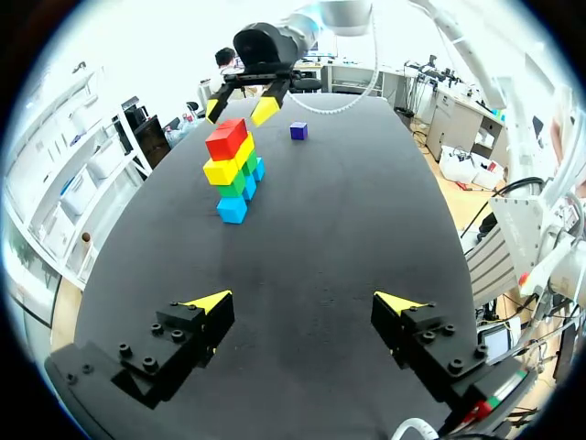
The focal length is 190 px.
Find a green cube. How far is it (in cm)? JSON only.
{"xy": [233, 190], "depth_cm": 24.2}
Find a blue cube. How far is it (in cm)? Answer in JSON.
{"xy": [233, 208], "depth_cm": 24.4}
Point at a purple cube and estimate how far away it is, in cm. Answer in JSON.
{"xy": [298, 128], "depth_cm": 38.1}
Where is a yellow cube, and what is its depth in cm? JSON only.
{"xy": [221, 171], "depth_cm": 21.2}
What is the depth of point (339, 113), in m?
0.502
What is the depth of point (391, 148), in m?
0.373
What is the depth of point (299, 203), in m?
0.282
